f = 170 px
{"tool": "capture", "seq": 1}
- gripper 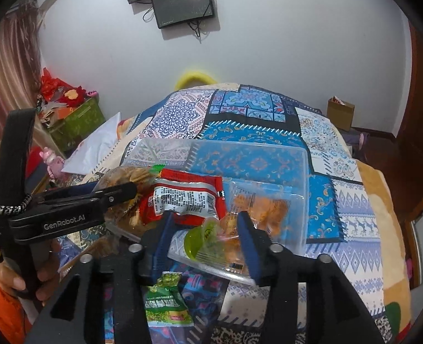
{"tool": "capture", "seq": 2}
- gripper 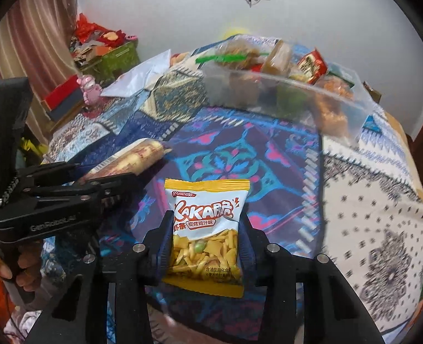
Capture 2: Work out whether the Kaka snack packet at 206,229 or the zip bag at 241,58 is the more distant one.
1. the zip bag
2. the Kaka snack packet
1.
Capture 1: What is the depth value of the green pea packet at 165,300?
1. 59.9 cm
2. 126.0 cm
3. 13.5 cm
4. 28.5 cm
3.
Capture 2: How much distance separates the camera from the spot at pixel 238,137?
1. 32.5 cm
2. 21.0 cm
2.
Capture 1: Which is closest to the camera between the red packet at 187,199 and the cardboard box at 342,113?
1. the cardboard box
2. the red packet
2.
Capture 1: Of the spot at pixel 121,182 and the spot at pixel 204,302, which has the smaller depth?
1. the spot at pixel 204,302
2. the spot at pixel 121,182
1.
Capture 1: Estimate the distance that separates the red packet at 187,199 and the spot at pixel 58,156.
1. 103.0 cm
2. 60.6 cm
1.
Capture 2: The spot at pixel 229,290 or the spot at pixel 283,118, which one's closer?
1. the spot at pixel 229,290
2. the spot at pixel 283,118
1.
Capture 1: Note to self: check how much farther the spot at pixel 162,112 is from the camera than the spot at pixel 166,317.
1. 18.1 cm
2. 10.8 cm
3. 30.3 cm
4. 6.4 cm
3.
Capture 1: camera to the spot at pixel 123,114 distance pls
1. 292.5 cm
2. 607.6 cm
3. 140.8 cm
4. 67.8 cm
3.
